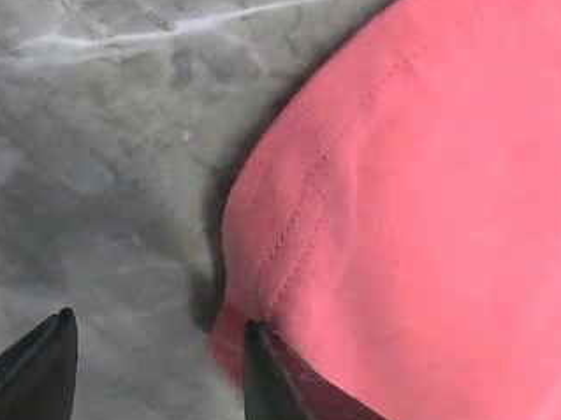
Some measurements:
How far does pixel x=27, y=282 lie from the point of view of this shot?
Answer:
14.7cm
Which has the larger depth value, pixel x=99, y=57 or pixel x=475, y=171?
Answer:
Pixel x=475, y=171
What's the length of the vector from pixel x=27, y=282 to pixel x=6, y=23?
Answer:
5.6cm
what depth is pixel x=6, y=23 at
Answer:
12.2cm
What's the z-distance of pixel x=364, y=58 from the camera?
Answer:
15.2cm
